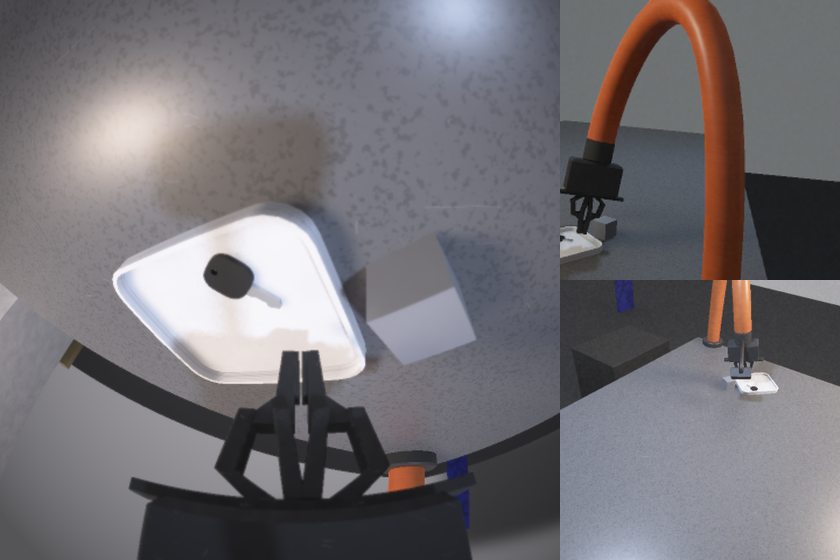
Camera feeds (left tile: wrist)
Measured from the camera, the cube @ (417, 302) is 8.8 centimeters away.
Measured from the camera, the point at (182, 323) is 18.6 centimeters away.
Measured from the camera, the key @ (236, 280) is 14.0 centimeters away.
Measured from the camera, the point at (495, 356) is 14.6 centimeters away.
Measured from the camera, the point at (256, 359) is 19.5 centimeters away.
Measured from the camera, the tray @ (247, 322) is 16.7 centimeters away.
